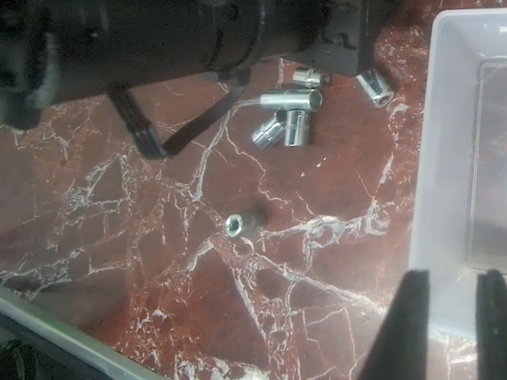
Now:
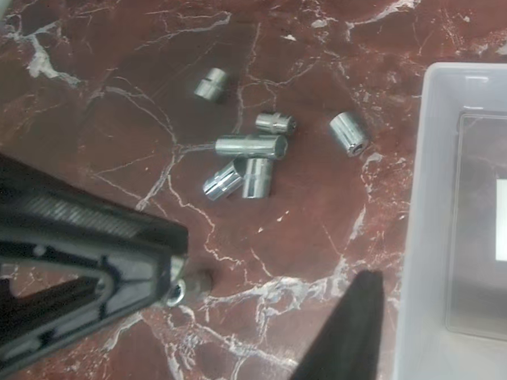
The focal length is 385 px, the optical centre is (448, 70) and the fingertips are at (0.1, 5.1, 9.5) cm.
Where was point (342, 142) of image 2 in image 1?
[369, 94]
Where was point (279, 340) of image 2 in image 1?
[323, 269]
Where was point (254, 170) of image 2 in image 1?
[294, 121]
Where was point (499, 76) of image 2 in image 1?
out of view
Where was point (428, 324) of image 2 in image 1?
[449, 262]
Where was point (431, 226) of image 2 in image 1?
[448, 173]
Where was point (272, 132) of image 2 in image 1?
[307, 86]
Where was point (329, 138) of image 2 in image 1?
[358, 91]
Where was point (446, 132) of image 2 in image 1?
[463, 81]
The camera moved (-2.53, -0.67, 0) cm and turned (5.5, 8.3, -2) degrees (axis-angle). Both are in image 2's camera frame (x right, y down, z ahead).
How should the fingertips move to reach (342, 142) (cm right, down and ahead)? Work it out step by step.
Match in image 1: (369, 94)
Lens distortion: small
Corrected for the turn = (369, 94) rotated by (-5.5, -8.3, 2) degrees = (306, 129)
Shift in x = 306 - 342 = -36 px
Pixels from centre = 306 - 448 = -142 px
Depth = (focal length * move right - pixels from centre * move ahead) / shift = (385 * (-2.53) - (-142) * 0) / (-36) = (-974.05 - 0) / (-36) = -974.05 / (-36) = 27.1 cm
Right of the camera: about -7.5 cm
Down from the camera: about 4.7 cm
From the fingertips = (right, down, depth) - fingertips = (-7.5, 4.7, 27.1) - (0.1, 5.1, 9.5) = (-7.6, -0.4, 17.6) cm
Between the fingers? no
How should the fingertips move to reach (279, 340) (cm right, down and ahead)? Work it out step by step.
Match in image 1: (323, 269)
Lens distortion: small
Corrected for the turn = (323, 269) rotated by (-5.5, -8.3, 2) degrees = (239, 327)
Shift in x = 239 - 279 = -40 px
Pixels from centre = 239 - 448 = -209 px
Depth = (focal length * move right - pixels from centre * move ahead) / shift = (385 * (-2.53) - (-209) * 0) / (-40) = (-974.05 - 0) / (-40) = -974.05 / (-40) = 24.4 cm
Right of the camera: about -10.7 cm
Down from the camera: about 16.0 cm
From the fingertips = (right, down, depth) - fingertips = (-10.7, 16.0, 24.4) - (0.1, 5.1, 9.5) = (-10.8, 10.9, 14.9) cm
Between the fingers? no
